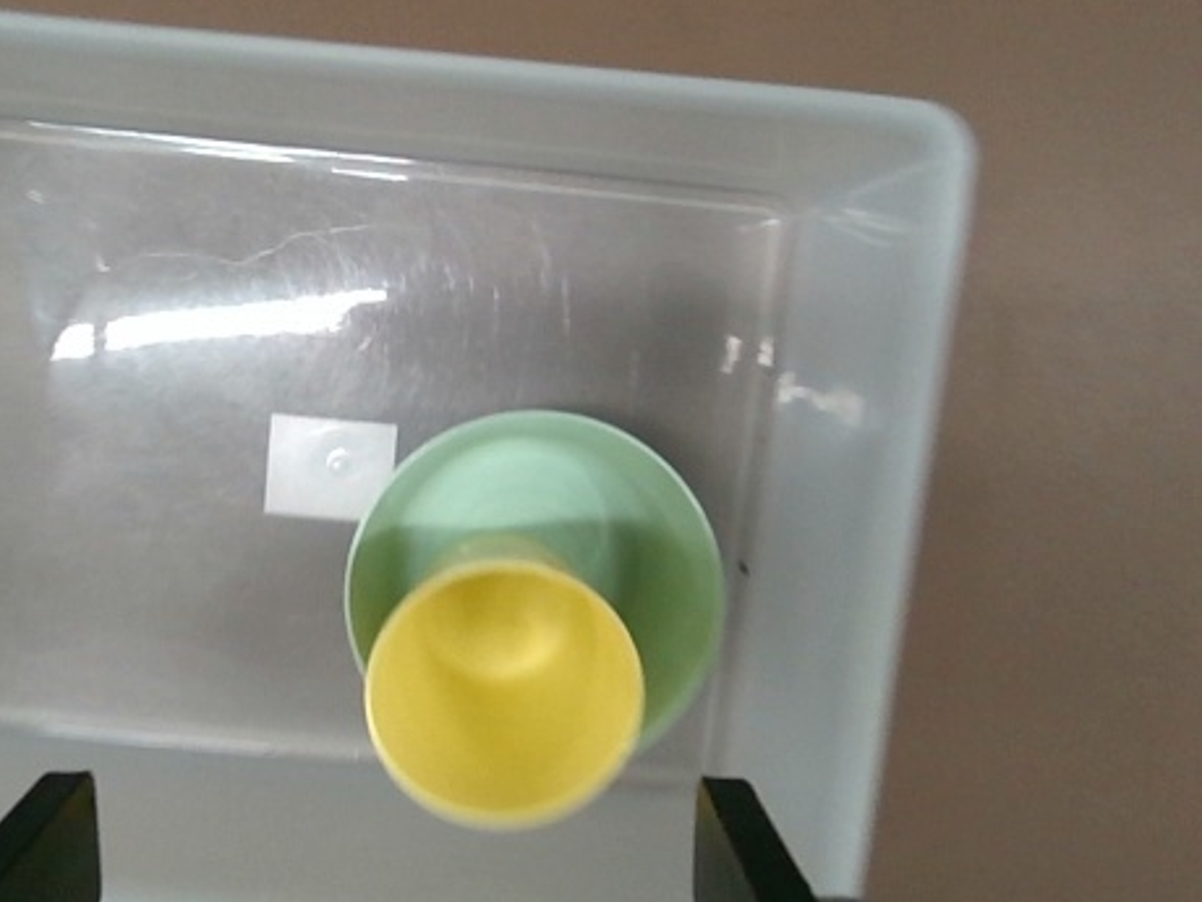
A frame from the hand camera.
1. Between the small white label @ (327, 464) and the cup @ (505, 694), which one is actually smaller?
The small white label.
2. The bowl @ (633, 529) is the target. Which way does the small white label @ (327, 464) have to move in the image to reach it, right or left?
Right.
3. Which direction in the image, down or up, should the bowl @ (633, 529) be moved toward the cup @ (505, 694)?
Down.
